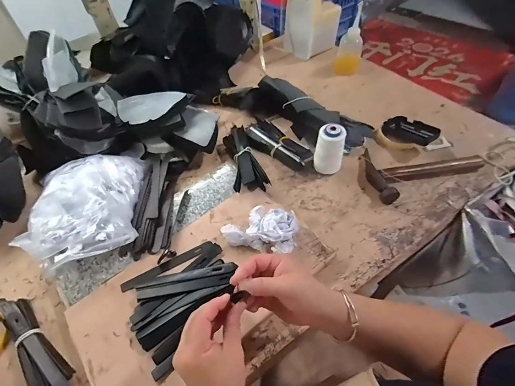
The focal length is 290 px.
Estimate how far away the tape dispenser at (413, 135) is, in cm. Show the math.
Edge pixels: (376, 136), (449, 143)
True span ≈ 16.1 cm
Span in pixels = √((449 − 376)² + (143 − 136)²) = 73 px
Depth = focal length × true span / span in pixels = 290 × 16.1 / 73 = 64.0 cm
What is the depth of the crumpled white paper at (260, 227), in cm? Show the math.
Edge pixels: (220, 230), (295, 241)
True span ≈ 13.2 cm
Span in pixels = √((295 − 220)² + (241 − 230)²) = 76 px
Depth = focal length × true span / span in pixels = 290 × 13.2 / 76 = 50.4 cm
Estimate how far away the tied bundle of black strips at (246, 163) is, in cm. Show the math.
Edge pixels: (232, 127), (264, 192)
True span ≈ 15.7 cm
Span in pixels = √((264 − 232)² + (192 − 127)²) = 72 px
Depth = focal length × true span / span in pixels = 290 × 15.7 / 72 = 63.2 cm
